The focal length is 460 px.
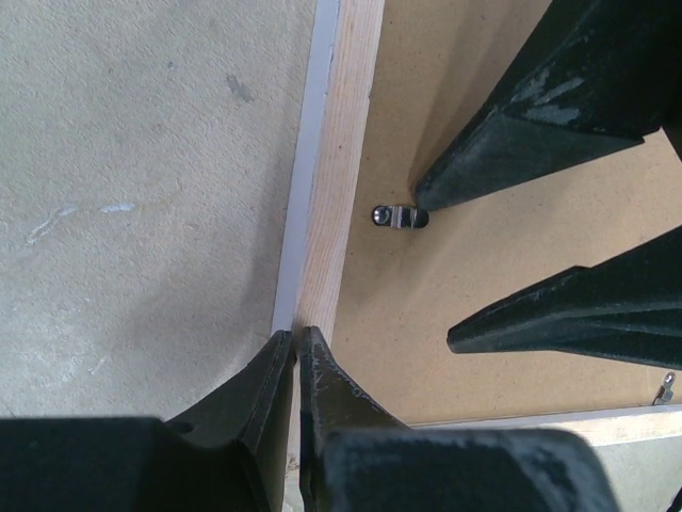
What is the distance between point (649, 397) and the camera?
25.1 centimetres

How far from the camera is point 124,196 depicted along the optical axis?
0.453 feet

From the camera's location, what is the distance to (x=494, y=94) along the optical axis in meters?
0.13

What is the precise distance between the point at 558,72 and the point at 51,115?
0.14m

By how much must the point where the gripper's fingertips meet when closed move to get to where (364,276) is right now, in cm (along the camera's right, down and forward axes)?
(2.2, -1.9, 2.1)

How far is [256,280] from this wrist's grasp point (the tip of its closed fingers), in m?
0.03

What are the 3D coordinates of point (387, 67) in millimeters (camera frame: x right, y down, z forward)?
(15, -63, 154)

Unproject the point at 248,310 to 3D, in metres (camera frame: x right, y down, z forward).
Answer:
(-0.033, 0.020, 0.162)

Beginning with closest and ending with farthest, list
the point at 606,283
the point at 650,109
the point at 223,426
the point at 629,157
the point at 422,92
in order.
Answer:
the point at 223,426, the point at 606,283, the point at 650,109, the point at 422,92, the point at 629,157

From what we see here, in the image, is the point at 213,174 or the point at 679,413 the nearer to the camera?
the point at 213,174

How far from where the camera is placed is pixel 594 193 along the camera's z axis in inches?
7.94

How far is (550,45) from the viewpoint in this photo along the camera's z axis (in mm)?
116

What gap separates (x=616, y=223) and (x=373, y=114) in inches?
5.14

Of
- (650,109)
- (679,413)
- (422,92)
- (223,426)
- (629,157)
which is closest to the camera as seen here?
(223,426)

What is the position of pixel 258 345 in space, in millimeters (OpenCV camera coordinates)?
(-30, 33, 166)

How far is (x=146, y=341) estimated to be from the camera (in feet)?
0.49

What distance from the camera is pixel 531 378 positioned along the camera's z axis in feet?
0.70

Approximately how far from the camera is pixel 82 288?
0.455ft

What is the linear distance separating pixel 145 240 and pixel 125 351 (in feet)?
0.12

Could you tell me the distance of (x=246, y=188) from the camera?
0.15 metres

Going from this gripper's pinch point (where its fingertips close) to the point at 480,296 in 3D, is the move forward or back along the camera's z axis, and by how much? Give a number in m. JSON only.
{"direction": "forward", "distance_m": 0.043}

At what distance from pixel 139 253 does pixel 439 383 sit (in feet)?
0.42

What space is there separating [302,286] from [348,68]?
0.223 feet

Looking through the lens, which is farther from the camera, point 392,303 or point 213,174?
point 392,303

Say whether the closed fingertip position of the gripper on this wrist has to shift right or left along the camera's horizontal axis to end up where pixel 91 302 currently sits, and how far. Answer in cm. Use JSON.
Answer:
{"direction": "left", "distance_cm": 6.5}

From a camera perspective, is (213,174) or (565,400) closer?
(213,174)

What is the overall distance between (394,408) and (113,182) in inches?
5.25
